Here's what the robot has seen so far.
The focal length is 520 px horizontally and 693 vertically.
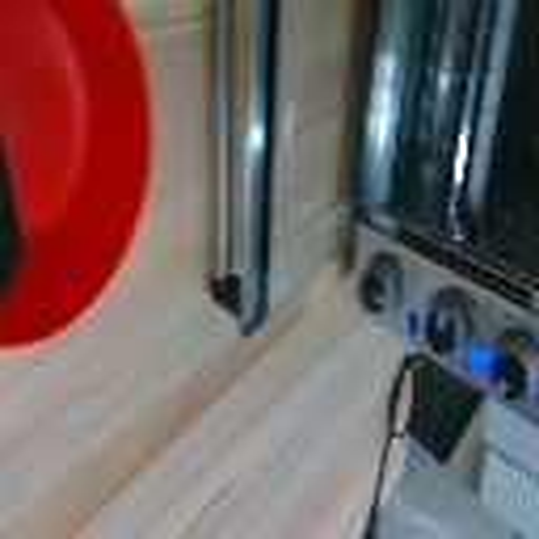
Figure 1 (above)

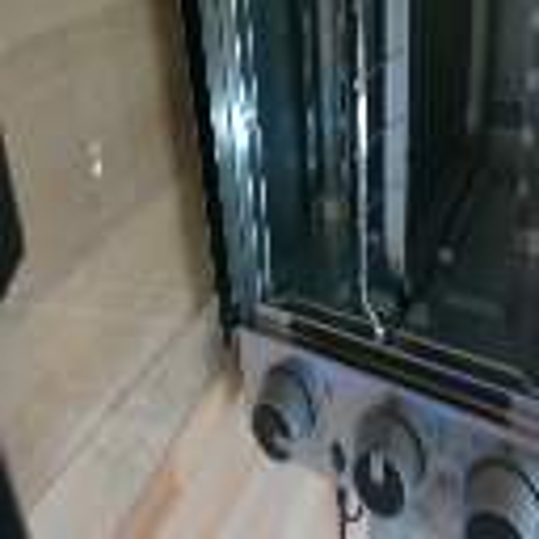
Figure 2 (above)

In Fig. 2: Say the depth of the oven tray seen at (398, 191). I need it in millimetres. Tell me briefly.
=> It's about 273 mm away.
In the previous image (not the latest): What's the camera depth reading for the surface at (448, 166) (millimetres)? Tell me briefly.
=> Roughly 532 mm.
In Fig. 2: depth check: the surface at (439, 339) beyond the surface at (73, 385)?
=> yes
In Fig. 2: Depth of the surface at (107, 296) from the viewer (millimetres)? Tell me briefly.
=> Its depth is about 250 mm.
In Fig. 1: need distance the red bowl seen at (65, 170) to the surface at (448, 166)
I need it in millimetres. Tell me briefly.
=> 382 mm or so.
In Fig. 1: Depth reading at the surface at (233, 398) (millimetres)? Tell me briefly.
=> The camera is 455 mm from the surface at (233, 398).
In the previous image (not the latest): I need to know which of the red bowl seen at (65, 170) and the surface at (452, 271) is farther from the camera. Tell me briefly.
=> I'd go with the surface at (452, 271).
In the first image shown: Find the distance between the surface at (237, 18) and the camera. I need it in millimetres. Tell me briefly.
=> 344 mm, roughly.
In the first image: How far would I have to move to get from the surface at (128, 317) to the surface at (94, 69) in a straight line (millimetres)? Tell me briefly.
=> Looks like 122 mm.
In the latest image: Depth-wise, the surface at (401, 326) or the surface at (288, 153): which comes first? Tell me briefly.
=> The surface at (401, 326), I think.
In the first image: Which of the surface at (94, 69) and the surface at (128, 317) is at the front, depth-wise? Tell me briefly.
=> It's the surface at (94, 69).
